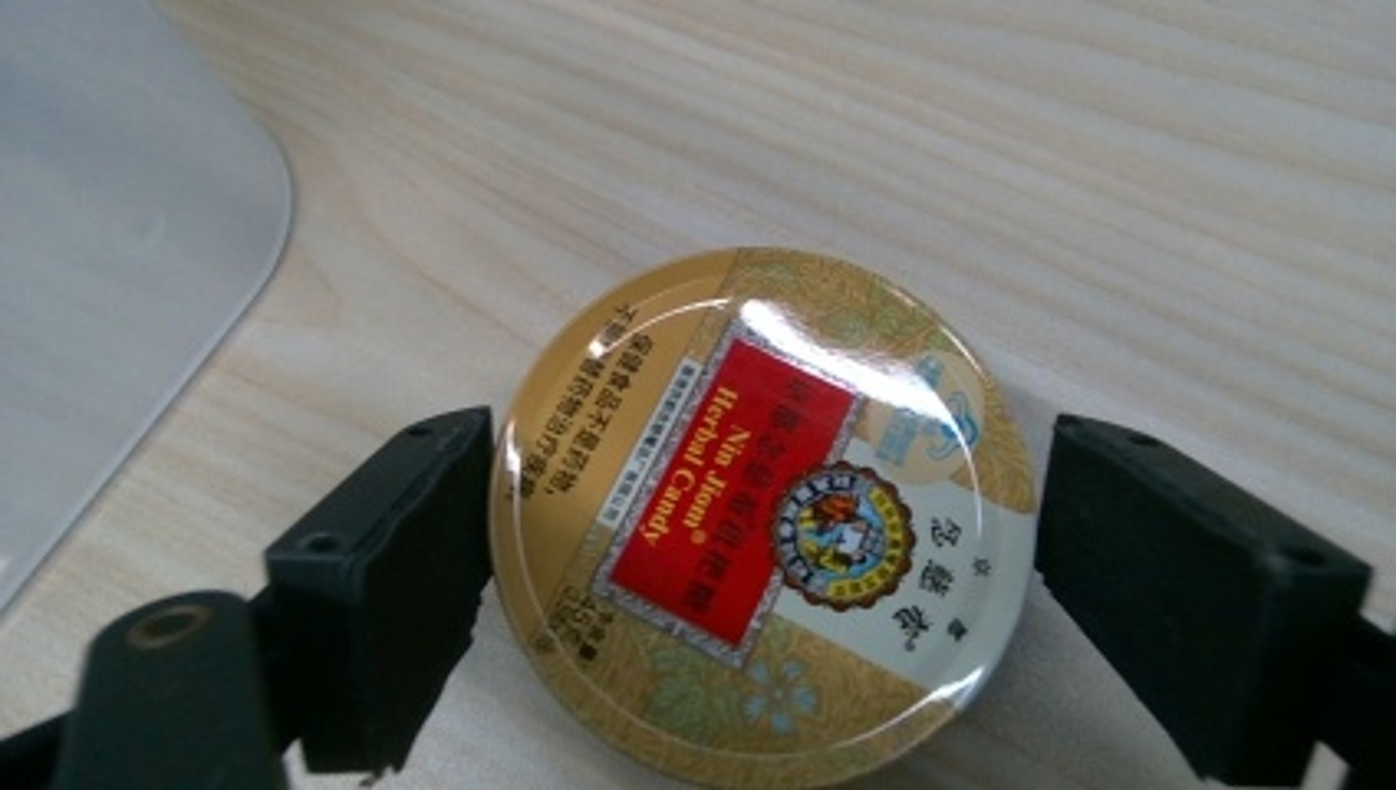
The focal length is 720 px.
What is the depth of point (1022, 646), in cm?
10.6
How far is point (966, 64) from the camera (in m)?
0.139
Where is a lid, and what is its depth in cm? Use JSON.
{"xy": [762, 505], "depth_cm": 9.1}
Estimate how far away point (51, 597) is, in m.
0.111
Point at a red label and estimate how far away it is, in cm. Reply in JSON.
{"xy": [696, 564], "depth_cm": 8.9}
